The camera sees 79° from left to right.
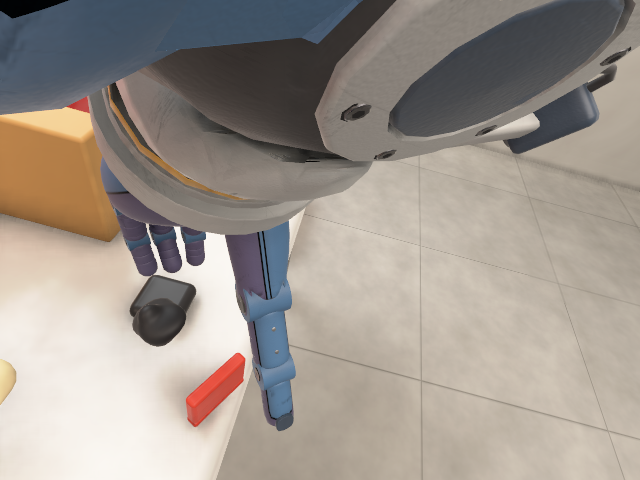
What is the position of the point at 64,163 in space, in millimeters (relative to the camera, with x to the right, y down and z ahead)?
(-213, -64, 324)

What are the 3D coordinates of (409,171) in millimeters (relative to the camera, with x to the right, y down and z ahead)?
(461, -353, 2007)

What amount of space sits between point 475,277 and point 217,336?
4.629ft

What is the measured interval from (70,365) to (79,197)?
5.71 inches

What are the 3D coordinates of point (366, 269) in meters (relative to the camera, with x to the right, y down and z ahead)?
(0.176, 0.112, 1.473)

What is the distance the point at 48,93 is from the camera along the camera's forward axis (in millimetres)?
21

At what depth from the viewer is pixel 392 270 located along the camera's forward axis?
1496mm

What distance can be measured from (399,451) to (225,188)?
1151 mm

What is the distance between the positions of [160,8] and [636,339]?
6.417 ft

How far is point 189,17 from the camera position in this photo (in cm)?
2.0

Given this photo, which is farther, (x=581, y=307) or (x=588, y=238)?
(x=588, y=238)

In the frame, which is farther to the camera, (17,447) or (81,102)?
(81,102)

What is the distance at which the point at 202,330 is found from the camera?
34.3 cm

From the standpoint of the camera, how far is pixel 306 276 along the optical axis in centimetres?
139.3

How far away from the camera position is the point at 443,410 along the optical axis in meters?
1.143

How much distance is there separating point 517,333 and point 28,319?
146.4 centimetres

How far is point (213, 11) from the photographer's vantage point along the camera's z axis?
2.1 cm

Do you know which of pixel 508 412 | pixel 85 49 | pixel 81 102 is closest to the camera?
pixel 85 49

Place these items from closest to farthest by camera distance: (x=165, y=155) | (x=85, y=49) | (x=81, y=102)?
(x=85, y=49), (x=165, y=155), (x=81, y=102)

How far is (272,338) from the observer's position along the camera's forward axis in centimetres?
18.1

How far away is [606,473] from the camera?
110.8cm

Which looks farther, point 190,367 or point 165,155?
point 190,367

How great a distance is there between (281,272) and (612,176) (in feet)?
9.178
